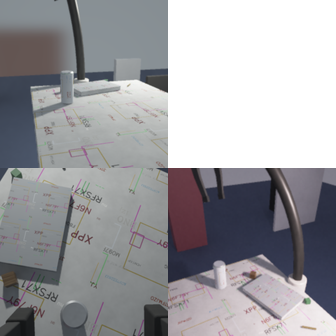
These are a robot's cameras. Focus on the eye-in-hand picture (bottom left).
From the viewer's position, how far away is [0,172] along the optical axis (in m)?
1.467

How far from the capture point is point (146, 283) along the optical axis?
1.912 ft

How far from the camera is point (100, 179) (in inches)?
25.58

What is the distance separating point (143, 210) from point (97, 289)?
0.269m

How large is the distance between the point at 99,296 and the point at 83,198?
0.279 meters

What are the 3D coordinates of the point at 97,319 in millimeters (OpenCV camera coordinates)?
(33, 166, 545)

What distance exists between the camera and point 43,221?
574mm

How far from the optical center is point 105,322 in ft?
1.789

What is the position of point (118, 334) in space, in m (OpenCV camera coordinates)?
(0.084, 0.204, 0.540)

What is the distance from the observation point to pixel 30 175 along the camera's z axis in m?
0.628

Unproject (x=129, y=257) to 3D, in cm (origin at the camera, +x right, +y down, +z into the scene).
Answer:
(12.4, 1.5, 59.6)

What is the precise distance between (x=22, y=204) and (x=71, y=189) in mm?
149

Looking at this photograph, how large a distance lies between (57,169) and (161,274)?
0.419 meters

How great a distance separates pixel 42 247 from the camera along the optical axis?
55.6cm

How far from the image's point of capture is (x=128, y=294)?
0.569m

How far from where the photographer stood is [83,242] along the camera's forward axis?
23.35 inches
